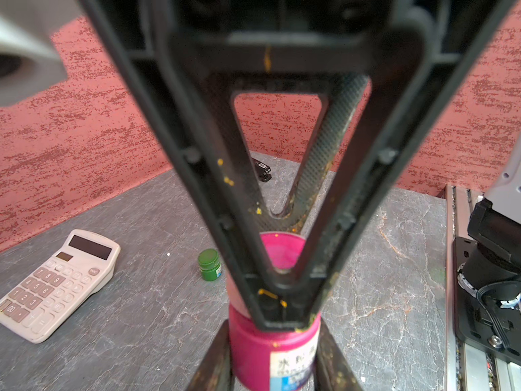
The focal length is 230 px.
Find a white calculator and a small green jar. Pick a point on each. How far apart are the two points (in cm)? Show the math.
White calculator: pixel (56, 284), depth ≈ 34.2 cm
Small green jar: pixel (209, 264), depth ≈ 35.0 cm
Offset across the image ≈ 23.1 cm
Depth offset = 35.0 - 34.2 = 0.8 cm
Straight-line distance = √(offset across the image² + depth offset²) = √(23.1² + 0.8²) = 23.1 cm
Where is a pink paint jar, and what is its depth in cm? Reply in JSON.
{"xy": [274, 352], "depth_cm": 6.6}
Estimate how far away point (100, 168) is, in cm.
56.0
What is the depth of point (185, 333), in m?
0.302
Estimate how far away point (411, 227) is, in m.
0.463
